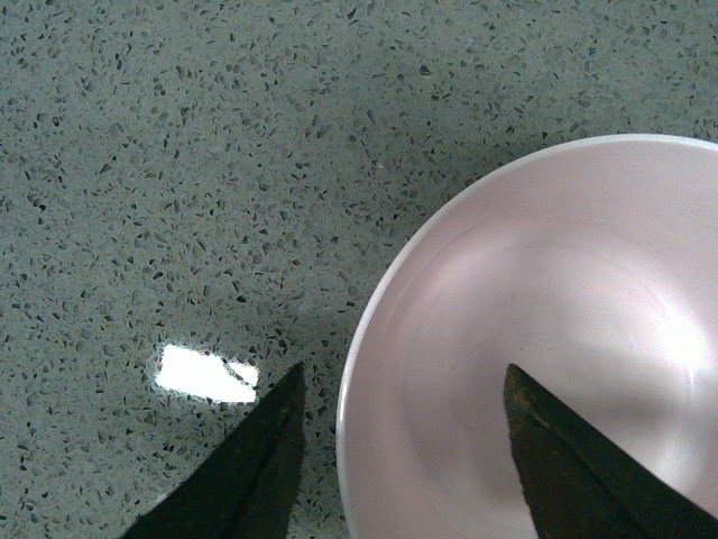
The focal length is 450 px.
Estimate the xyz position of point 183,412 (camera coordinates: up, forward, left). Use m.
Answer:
(-0.039, 0.126, 0.050)

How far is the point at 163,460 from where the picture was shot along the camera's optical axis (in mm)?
125

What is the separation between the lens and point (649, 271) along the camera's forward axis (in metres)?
0.119

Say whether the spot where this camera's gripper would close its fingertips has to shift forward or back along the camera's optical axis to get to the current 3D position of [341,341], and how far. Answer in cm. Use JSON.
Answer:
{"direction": "forward", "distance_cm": 2.5}

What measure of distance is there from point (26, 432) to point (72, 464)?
0.016 metres

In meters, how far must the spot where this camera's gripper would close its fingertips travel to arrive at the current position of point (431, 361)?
0.023

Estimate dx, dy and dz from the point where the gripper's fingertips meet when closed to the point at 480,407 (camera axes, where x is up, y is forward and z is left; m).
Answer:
(-0.013, 0.020, -0.025)

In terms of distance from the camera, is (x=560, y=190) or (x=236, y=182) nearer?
(x=560, y=190)

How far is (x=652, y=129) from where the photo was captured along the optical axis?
125 mm

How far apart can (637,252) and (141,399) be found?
142 mm

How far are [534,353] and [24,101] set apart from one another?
0.163 meters

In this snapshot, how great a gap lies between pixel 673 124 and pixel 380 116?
0.271 feet

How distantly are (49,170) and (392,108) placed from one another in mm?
101

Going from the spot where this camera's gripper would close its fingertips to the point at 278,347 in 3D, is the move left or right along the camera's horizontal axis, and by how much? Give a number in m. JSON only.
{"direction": "left", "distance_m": 0.031}

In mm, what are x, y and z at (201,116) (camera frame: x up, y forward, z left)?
(45, 127, 45)

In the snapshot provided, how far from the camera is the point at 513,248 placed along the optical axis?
0.121m

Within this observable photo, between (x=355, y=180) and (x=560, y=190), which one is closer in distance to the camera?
(x=560, y=190)

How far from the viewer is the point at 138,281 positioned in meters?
0.127

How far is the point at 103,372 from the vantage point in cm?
12.7

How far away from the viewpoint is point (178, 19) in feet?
0.420

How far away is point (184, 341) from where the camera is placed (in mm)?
127

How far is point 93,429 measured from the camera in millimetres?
126

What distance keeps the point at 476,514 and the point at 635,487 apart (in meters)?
0.063

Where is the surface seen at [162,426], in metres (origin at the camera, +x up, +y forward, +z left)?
(-0.043, 0.126, 0.056)
